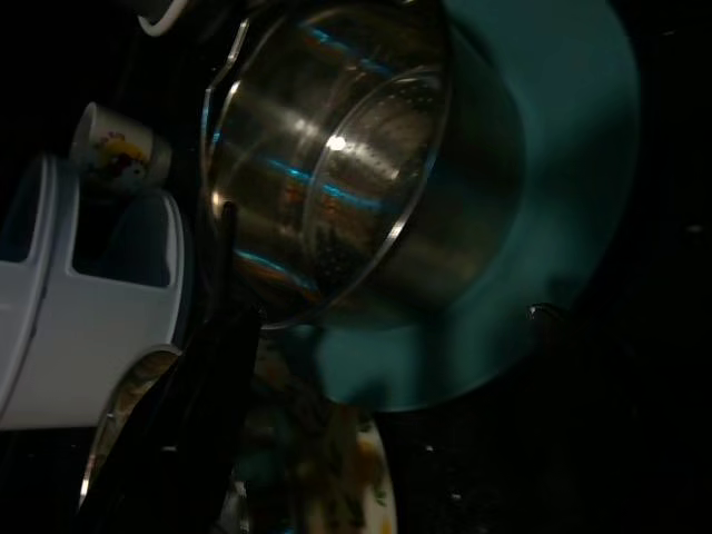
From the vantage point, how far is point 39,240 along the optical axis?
0.321 meters

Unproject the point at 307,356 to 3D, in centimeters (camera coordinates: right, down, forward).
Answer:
(-2.7, 5.1, 23.1)

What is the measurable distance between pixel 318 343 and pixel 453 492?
0.300 ft

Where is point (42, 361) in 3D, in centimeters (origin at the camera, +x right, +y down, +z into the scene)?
(-22.0, 7.3, 31.4)

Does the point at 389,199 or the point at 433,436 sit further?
the point at 389,199

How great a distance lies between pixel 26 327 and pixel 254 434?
0.205 metres

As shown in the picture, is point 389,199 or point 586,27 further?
point 389,199

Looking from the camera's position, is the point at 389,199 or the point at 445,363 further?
the point at 389,199

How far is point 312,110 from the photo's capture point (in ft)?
0.800

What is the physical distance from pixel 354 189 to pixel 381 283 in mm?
99

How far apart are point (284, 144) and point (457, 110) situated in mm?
125

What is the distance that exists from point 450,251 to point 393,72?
0.113 m

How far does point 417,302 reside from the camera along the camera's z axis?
176 millimetres

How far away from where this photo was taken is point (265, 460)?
19.6cm

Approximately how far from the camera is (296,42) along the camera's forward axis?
0.720 ft

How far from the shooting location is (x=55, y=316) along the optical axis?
0.315m

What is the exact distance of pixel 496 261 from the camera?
173mm

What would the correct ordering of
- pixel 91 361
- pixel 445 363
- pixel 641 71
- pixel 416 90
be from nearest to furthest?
pixel 641 71, pixel 445 363, pixel 416 90, pixel 91 361

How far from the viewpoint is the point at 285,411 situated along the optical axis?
8.44 inches

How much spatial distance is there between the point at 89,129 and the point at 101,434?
0.308 meters

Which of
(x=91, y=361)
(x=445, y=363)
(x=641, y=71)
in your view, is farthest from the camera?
(x=91, y=361)

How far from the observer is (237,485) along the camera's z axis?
18.2 cm

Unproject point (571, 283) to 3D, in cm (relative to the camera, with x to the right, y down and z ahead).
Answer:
(7.0, 0.9, 15.2)
